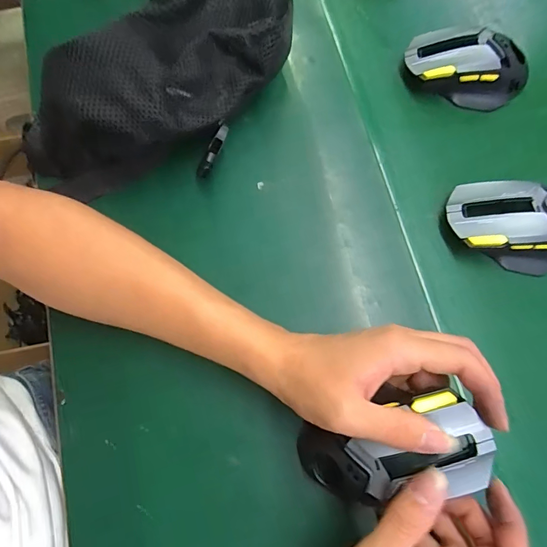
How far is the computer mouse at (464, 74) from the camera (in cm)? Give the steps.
Endpoints: (399, 69), (529, 69)
Physical size: about 12.1 cm
Apparent size = 529 - 399 = 130 px
Focal length: about 400 px
Depth = focal length * physical size / apparent size = 400 * 12.1 / 130 = 37.2 cm
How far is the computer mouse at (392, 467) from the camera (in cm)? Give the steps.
Endpoints: (298, 456), (492, 432)
Physical size: about 12.4 cm
Apparent size = sqrt((492 - 298)^2 + (456 - 432)^2) = 195 px
Depth = focal length * physical size / apparent size = 400 * 12.4 / 195 = 25.4 cm
